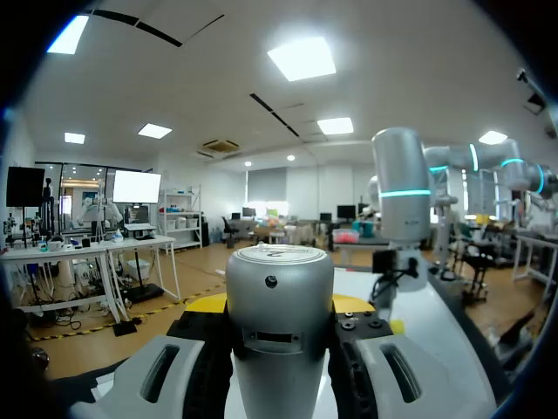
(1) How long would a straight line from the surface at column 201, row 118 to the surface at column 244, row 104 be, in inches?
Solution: ~33.7 in
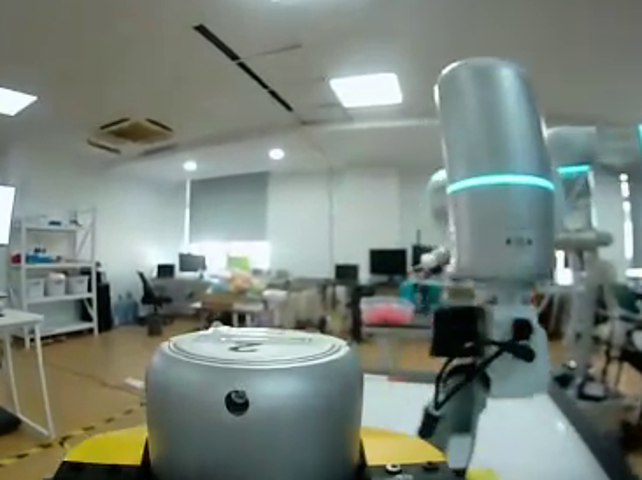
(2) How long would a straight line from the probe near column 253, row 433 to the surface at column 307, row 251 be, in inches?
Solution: ~201.4 in
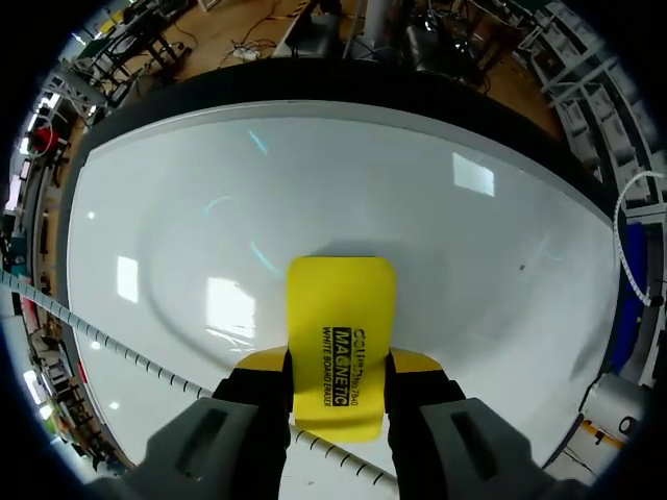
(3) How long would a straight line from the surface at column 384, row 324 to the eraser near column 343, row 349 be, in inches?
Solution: ~0.8 in
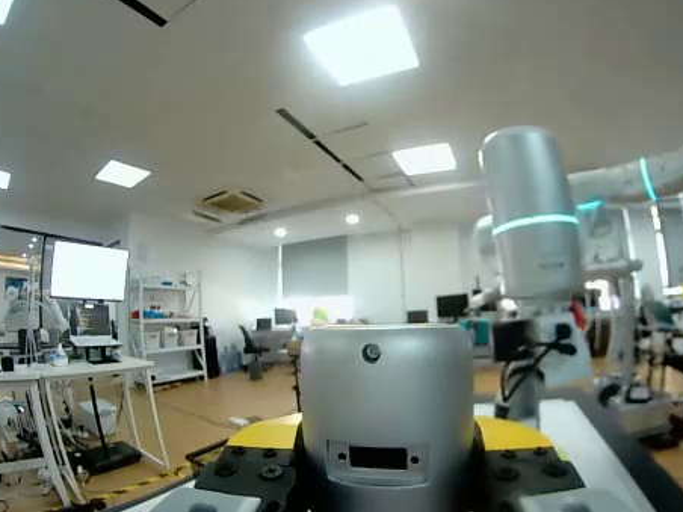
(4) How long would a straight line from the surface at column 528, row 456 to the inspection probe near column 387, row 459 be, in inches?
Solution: ~1.5 in
